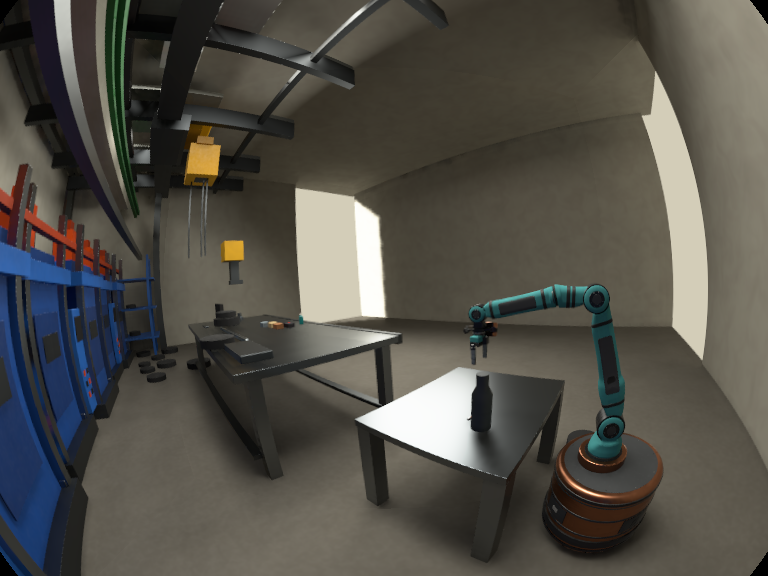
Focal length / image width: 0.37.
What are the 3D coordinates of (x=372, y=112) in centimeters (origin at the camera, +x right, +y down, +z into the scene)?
(-23.6, -360.0, 498.7)

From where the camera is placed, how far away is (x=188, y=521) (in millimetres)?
968

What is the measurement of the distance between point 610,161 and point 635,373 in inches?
188.46

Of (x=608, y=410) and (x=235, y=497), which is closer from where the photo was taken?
(x=608, y=410)

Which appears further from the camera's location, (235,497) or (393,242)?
(393,242)

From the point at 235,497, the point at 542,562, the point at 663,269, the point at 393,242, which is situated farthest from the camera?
the point at 393,242

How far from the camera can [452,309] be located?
789.4cm

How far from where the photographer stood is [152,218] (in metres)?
5.60

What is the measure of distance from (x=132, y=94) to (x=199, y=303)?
18.517 ft

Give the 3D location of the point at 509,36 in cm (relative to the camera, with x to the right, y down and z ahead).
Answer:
(183.0, -366.8, 262.6)

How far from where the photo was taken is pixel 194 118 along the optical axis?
124.86 inches

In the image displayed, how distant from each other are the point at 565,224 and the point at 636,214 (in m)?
1.78

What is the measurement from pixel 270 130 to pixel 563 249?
21.594 ft

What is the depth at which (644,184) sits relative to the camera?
389.1 cm

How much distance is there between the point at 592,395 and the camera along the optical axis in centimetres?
223.6

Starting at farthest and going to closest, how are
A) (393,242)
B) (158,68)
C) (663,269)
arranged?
1. (393,242)
2. (663,269)
3. (158,68)

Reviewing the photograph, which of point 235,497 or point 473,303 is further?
point 473,303

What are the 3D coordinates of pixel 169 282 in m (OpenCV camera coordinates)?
(-5.756, -0.148, 6.008)

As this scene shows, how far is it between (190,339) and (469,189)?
8.76 meters

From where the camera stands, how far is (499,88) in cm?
401.9

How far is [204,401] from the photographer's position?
9.234 feet

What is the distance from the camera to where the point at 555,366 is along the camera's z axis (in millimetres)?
3287

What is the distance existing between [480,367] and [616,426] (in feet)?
9.93
